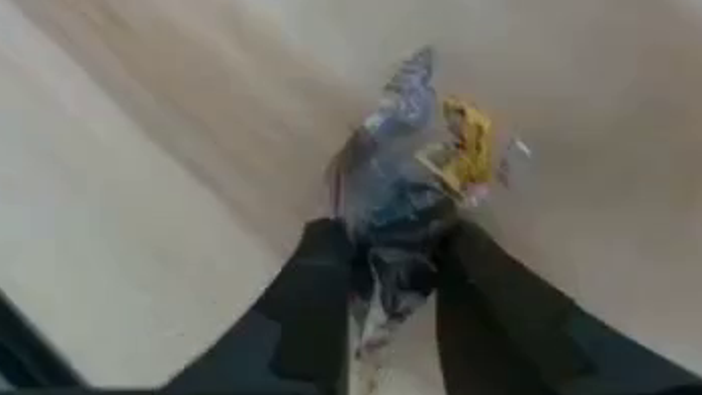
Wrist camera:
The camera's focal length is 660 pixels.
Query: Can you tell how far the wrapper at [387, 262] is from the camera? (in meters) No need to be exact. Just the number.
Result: 0.10
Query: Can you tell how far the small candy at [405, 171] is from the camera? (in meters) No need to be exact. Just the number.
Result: 0.10
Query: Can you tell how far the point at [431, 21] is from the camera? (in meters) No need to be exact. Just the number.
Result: 0.10
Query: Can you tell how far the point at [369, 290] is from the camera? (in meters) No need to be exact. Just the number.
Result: 0.10
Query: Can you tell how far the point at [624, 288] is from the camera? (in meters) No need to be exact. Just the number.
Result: 0.10
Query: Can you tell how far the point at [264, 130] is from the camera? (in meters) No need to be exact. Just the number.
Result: 0.11
